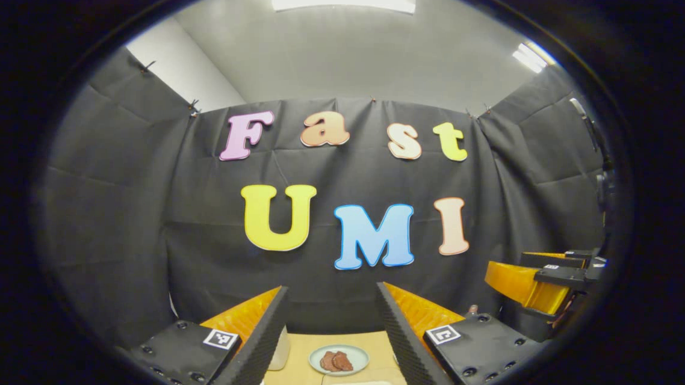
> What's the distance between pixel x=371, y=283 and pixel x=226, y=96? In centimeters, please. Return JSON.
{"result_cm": 292}
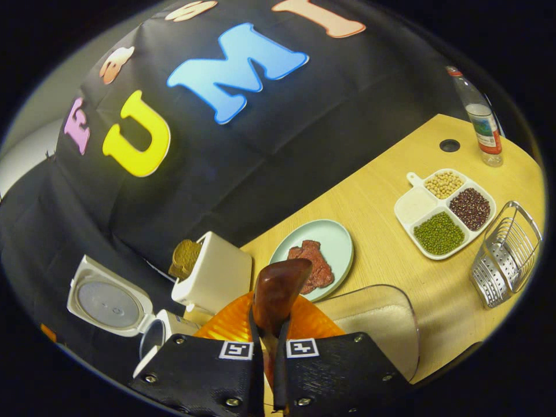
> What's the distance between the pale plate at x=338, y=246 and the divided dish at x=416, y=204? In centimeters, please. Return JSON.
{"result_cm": 18}
